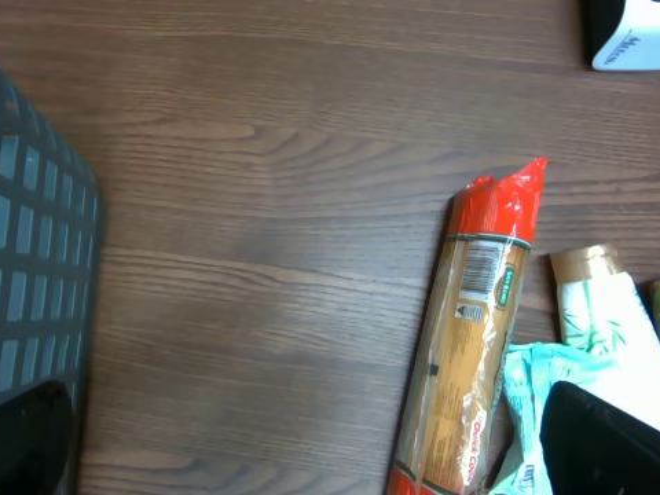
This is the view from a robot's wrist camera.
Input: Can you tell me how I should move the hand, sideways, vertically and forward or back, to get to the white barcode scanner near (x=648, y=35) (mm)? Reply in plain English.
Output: Seen from the gripper's frame, the fingertips reach the white barcode scanner near (x=648, y=35) by moving 280 mm to the right, 70 mm up and 326 mm forward.
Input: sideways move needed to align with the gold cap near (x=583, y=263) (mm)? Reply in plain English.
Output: The arm's lateral step to align the jaws with the gold cap near (x=583, y=263) is 221 mm to the right.
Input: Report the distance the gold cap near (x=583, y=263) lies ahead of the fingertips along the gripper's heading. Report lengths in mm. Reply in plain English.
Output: The forward offset of the gold cap near (x=583, y=263) from the gripper's fingertips along the gripper's pointing direction is 236 mm.
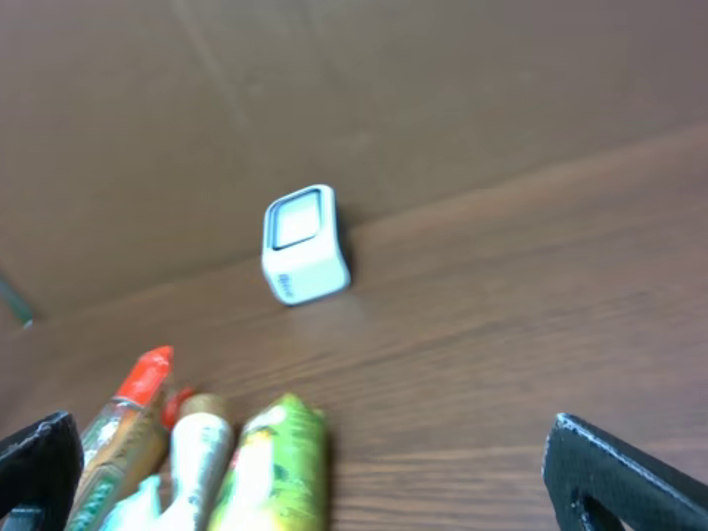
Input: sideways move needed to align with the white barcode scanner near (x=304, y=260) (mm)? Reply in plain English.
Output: The arm's lateral step to align the jaws with the white barcode scanner near (x=304, y=260) is 11 mm to the left.
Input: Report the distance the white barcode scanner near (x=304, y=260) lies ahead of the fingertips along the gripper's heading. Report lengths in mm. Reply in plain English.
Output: The forward offset of the white barcode scanner near (x=304, y=260) from the gripper's fingertips along the gripper's pointing direction is 414 mm.
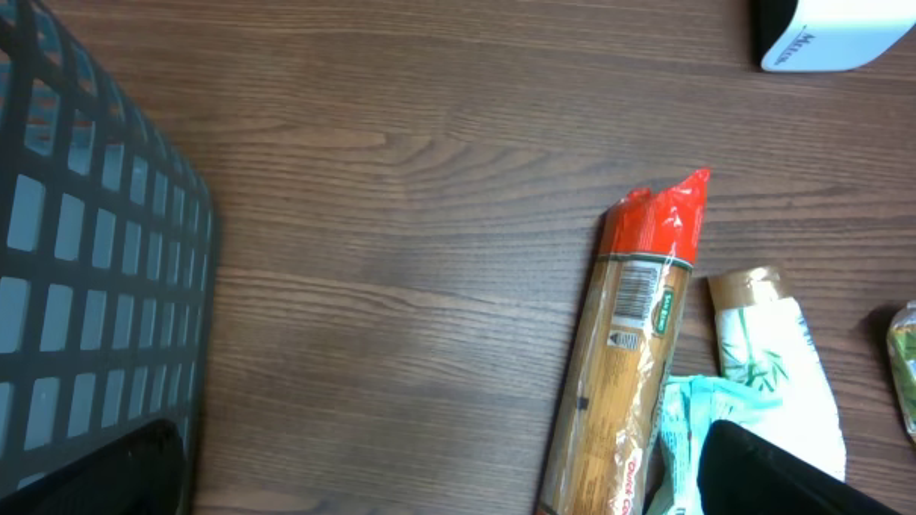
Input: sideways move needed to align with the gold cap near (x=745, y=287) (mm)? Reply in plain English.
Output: The arm's lateral step to align the jaws with the gold cap near (x=745, y=287) is 221 mm to the right.
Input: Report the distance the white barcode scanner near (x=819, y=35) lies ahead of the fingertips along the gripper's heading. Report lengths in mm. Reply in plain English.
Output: The forward offset of the white barcode scanner near (x=819, y=35) from the gripper's fingertips along the gripper's pointing direction is 326 mm.
